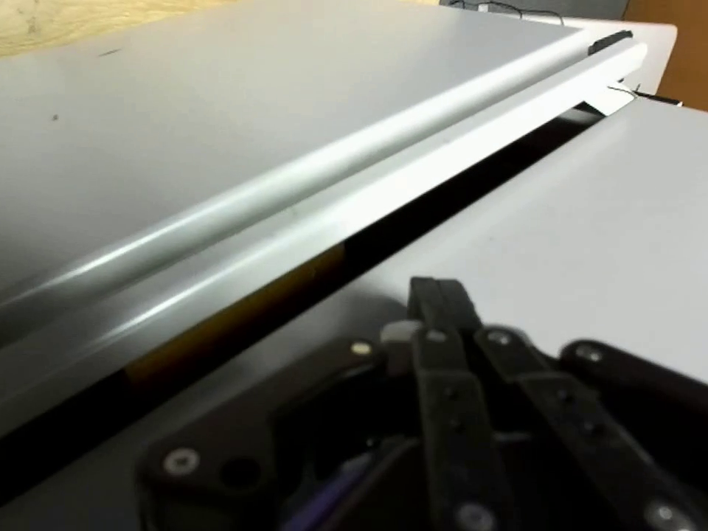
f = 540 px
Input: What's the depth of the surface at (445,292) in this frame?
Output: 16.0 centimetres
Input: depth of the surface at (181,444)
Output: 8.7 centimetres
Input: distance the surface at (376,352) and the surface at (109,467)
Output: 9.1 centimetres
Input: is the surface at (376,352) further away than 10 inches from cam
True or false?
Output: False
